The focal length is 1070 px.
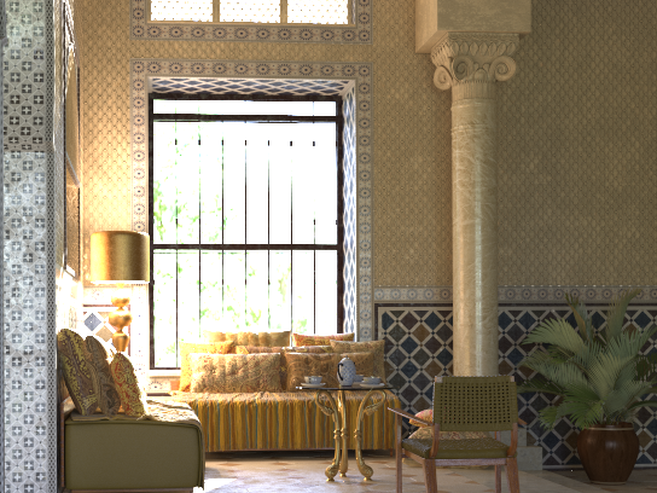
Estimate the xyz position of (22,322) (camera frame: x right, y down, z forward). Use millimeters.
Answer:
(-2618, 640, 8955)

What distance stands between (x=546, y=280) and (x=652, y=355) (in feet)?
5.92

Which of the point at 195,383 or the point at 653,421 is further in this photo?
the point at 653,421

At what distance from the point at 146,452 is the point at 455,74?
6930 mm

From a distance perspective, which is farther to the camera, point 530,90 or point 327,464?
point 530,90

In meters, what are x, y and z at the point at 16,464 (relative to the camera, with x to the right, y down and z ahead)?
(-2.66, 1.86, 8.84)

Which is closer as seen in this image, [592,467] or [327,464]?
[327,464]

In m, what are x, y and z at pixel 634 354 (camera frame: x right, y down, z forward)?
(3.76, 1.35, 13.51)

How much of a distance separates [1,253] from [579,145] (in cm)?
1104

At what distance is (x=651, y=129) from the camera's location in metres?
15.5

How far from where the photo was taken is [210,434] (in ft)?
41.8

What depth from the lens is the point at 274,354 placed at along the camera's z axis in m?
13.7

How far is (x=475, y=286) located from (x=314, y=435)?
2863 millimetres

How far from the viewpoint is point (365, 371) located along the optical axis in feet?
45.1

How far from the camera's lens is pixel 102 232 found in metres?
13.0

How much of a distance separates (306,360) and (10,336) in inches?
211

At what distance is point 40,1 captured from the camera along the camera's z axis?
9136mm

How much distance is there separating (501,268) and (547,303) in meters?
0.80

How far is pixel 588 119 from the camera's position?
1534cm

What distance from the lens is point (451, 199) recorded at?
14.9m

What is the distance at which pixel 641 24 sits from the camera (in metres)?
15.6

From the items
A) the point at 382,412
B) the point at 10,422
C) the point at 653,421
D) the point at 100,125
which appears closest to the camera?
the point at 10,422

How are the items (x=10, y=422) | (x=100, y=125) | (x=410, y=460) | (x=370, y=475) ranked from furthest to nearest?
(x=100, y=125), (x=410, y=460), (x=370, y=475), (x=10, y=422)
